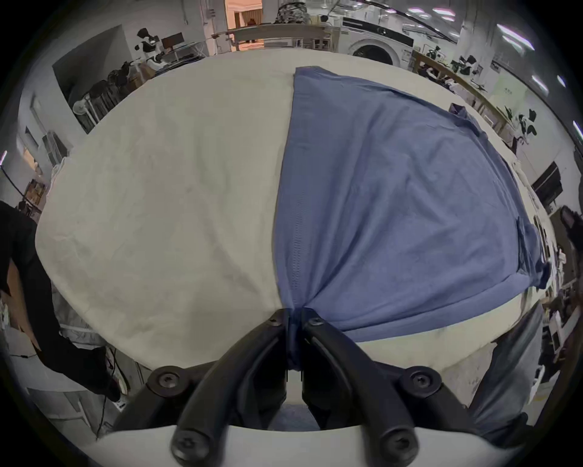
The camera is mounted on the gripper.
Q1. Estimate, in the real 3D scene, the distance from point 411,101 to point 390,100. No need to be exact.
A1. About 3 inches

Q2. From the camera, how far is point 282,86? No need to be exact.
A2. About 9 inches

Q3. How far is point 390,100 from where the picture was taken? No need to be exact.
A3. About 9 inches

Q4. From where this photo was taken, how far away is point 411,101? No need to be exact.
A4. About 10 inches

